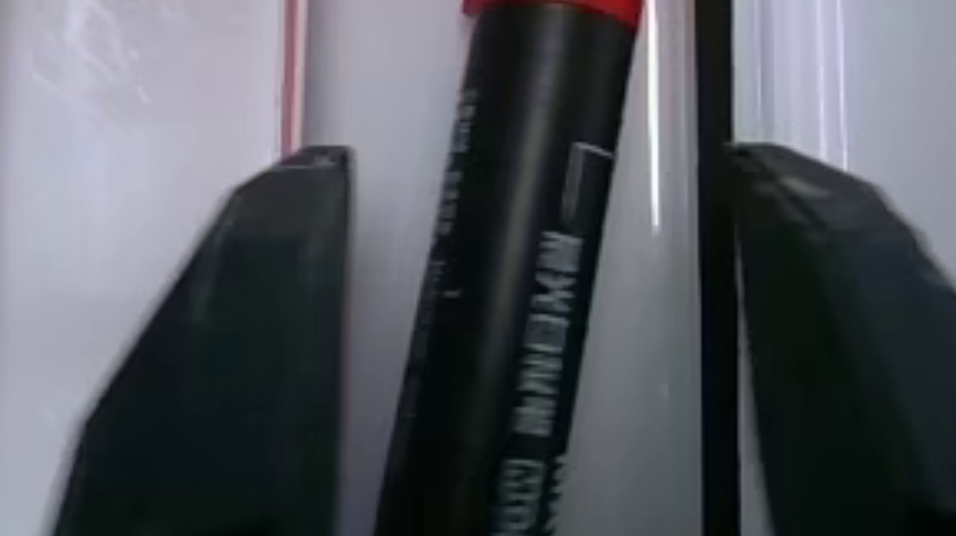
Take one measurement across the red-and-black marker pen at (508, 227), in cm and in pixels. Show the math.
Actual span: about 1.6 cm
Endpoints: (437, 215), (600, 243)
Span in pixels = sqrt((600 - 437)^2 + (243 - 215)^2) = 165 px
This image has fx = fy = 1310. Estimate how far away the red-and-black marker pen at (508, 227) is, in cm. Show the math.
Distance from the camera = focal length * actual span / span in pixels = 1310 * 1.6 / 165 = 12.7 cm
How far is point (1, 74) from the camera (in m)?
0.138
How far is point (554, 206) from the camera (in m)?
0.126
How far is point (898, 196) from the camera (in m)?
0.134
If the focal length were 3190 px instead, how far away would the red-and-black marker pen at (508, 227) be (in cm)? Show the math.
Distance from the camera = focal length * actual span / span in pixels = 3190 * 1.6 / 165 = 30.9 cm
